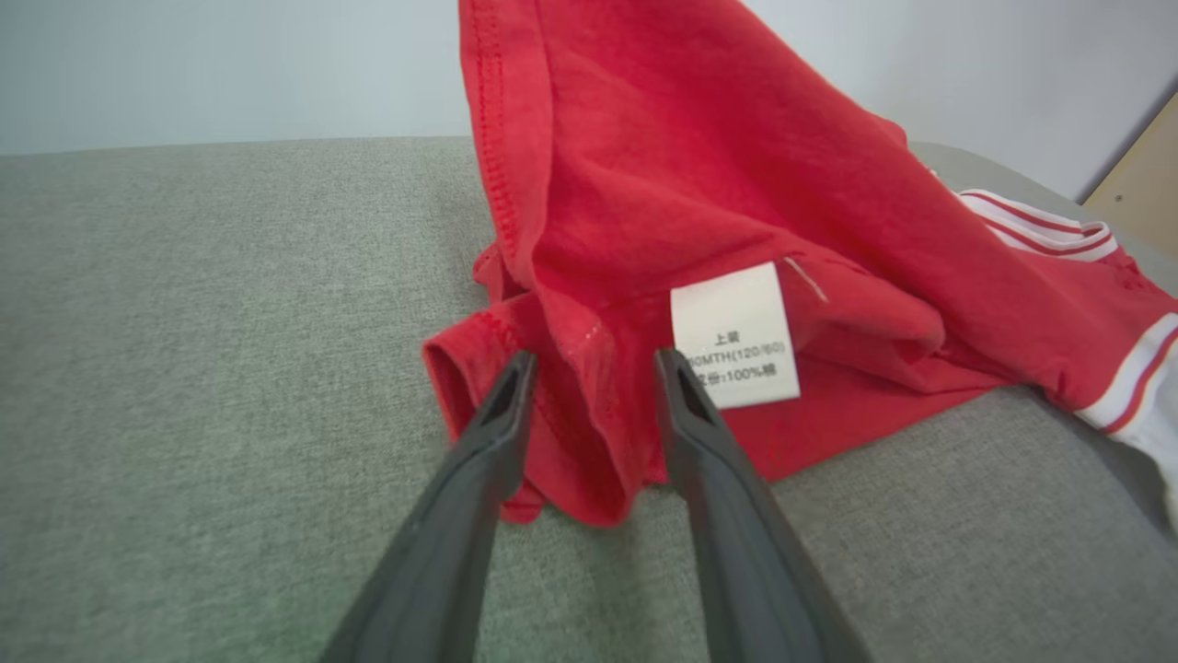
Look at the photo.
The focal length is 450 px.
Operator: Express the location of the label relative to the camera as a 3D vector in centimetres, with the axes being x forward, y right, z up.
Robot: 10.6, 3.4, -0.1
